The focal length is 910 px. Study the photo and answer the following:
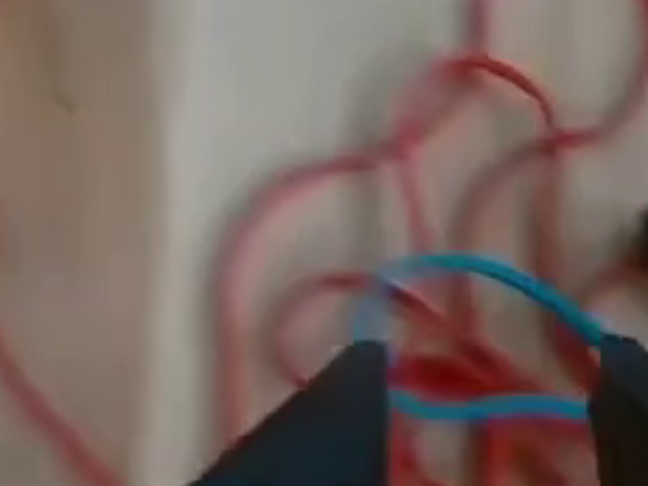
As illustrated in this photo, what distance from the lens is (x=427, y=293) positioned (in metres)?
0.153

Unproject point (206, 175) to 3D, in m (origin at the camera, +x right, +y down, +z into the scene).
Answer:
(-0.019, -0.011, 0.152)

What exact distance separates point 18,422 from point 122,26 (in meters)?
0.065

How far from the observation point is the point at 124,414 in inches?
5.70

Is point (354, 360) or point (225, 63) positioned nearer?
point (354, 360)

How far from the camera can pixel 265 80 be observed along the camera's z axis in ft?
0.511

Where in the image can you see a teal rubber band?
[469, 335]

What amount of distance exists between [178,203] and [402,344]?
0.142 ft

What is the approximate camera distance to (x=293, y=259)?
152 mm

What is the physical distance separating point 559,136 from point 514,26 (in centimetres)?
2.2

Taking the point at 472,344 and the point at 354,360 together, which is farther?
the point at 472,344

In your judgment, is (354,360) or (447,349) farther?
(447,349)

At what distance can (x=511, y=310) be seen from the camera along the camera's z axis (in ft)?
0.505

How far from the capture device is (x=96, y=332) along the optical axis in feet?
0.480

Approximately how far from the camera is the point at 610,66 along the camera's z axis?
164mm

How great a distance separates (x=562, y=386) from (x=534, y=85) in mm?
53

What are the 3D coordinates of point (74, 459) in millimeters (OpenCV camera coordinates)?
(-37, 33, 143)

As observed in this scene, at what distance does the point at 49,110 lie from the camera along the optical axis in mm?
151
